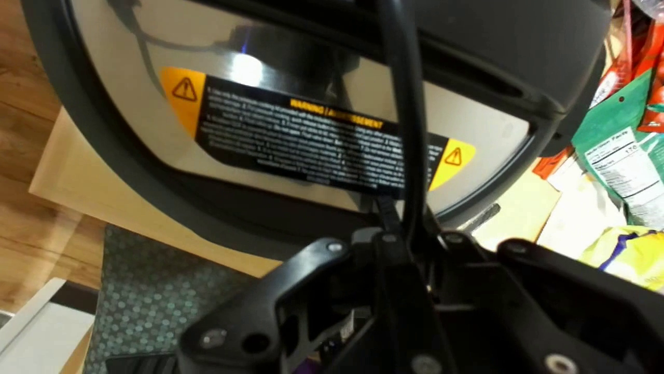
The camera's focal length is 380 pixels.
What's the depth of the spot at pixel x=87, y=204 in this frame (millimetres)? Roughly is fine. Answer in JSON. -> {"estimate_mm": 417}
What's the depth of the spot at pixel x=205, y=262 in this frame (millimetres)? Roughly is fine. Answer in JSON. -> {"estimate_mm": 778}
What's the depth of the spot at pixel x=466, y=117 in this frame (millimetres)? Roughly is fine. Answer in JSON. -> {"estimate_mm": 175}
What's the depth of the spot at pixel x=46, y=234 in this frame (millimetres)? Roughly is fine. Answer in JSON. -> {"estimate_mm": 1176}
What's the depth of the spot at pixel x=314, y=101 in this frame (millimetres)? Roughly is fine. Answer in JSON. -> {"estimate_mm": 158}
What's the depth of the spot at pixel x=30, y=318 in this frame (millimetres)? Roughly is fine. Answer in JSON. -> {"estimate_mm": 1060}
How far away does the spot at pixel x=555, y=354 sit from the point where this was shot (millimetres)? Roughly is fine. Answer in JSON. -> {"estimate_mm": 71}
